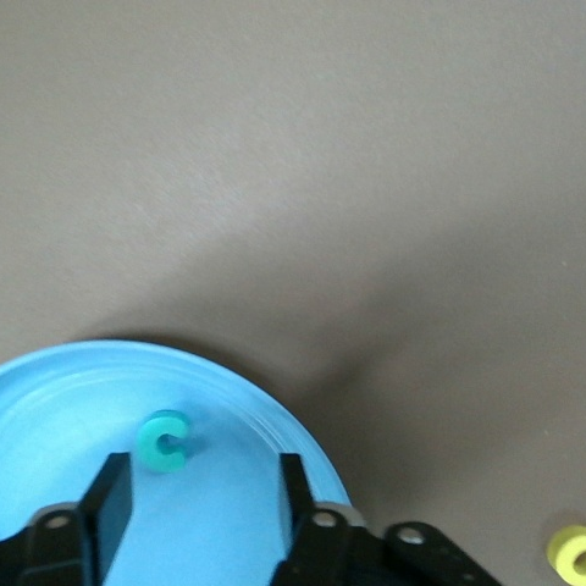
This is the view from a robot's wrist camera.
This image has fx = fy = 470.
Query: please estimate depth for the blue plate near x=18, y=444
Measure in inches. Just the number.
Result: 8.2
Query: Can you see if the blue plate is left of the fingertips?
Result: Yes
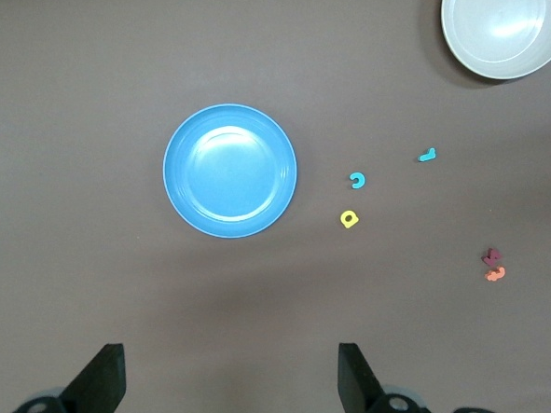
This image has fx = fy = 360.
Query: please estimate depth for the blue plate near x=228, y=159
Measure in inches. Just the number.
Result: 21.6
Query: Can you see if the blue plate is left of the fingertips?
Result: Yes
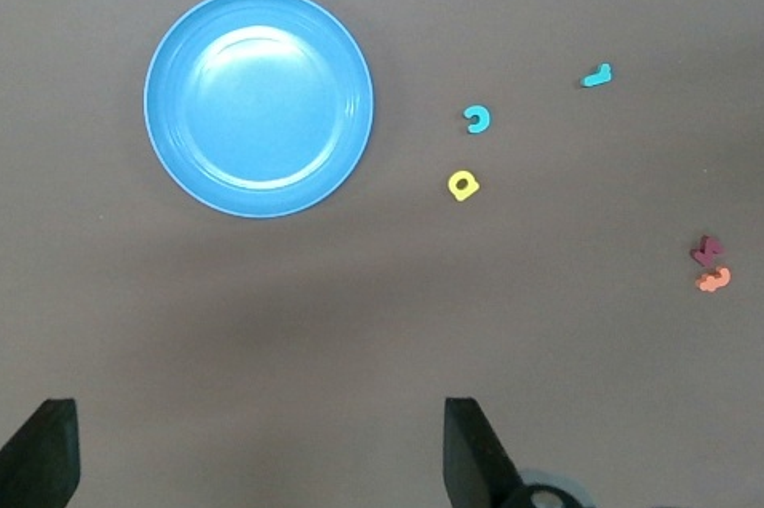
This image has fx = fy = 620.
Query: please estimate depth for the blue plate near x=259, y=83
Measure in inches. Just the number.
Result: 21.6
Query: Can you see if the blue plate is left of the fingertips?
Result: Yes
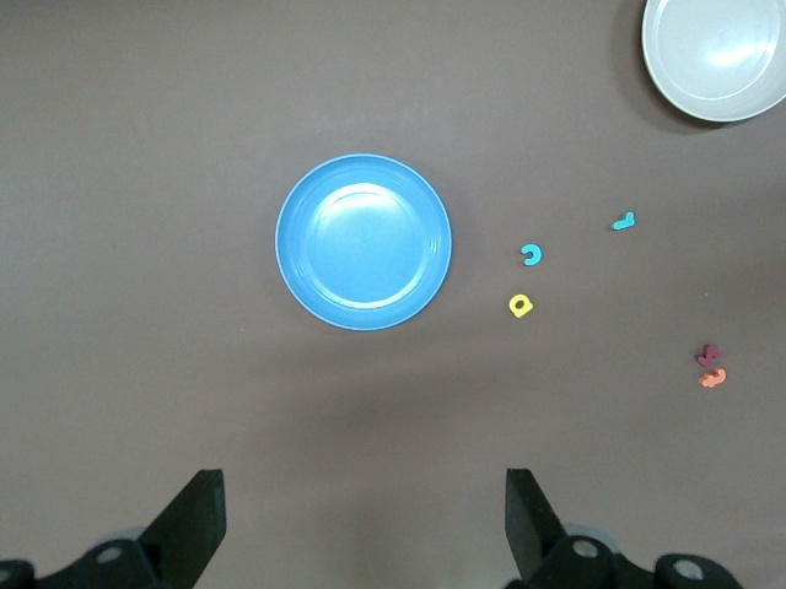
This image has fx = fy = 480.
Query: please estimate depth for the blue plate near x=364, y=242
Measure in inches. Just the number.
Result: 21.7
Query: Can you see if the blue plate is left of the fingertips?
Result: Yes
